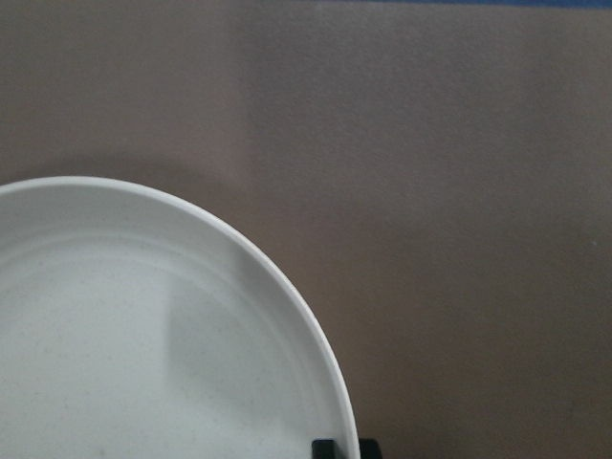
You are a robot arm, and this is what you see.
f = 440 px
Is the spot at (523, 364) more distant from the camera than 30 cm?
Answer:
no
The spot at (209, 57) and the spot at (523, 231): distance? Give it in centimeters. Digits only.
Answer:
13.6
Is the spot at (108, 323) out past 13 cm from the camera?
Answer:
yes
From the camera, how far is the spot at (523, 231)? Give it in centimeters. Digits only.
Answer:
16.2
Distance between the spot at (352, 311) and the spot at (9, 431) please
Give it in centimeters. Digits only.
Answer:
13.3
